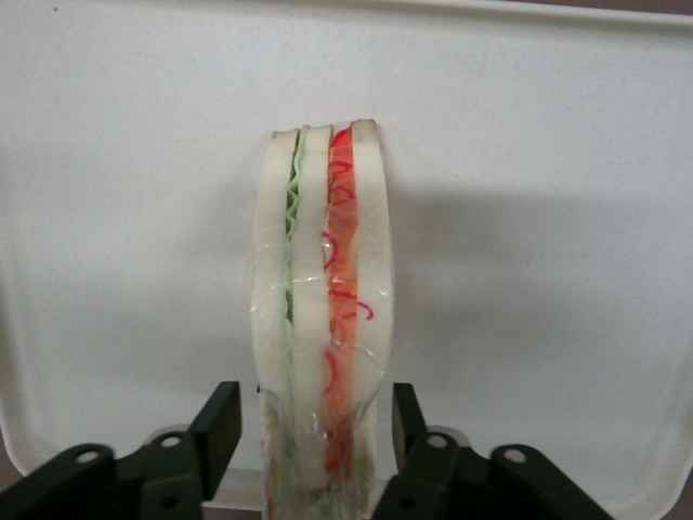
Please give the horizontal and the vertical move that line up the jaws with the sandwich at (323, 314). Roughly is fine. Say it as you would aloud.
Zero centimetres right, then four centimetres up
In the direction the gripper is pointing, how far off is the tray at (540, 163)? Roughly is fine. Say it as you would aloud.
Four centimetres
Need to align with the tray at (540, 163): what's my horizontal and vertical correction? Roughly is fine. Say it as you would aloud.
Ten centimetres right, then nine centimetres up
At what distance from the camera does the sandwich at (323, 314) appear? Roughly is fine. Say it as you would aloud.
Fourteen centimetres
